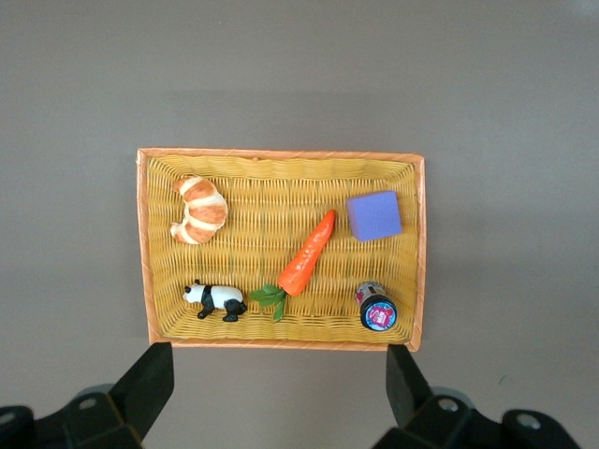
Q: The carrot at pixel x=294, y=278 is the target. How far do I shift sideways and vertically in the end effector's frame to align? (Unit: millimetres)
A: Left: 2 millimetres; down: 44 millimetres.
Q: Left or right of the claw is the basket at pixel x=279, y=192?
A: Left.
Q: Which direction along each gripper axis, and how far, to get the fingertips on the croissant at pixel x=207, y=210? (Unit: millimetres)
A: Left: 125 millimetres; up: 58 millimetres; forward: 354 millimetres.
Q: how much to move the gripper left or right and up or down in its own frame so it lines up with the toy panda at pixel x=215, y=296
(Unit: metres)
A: Left: 0.121 metres; down: 0.075 metres.
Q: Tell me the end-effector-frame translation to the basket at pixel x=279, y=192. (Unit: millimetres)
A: Left: 26 millimetres; up: 83 millimetres; forward: 403 millimetres.
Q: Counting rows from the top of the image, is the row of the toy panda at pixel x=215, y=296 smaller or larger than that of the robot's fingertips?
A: Smaller.
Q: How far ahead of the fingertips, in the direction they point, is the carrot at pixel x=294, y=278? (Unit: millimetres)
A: 371 millimetres.
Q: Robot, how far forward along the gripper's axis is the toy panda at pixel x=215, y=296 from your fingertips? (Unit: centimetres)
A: 37.8 centimetres.
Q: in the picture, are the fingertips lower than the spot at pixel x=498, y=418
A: No.
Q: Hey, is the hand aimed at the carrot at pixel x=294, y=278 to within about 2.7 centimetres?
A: No.
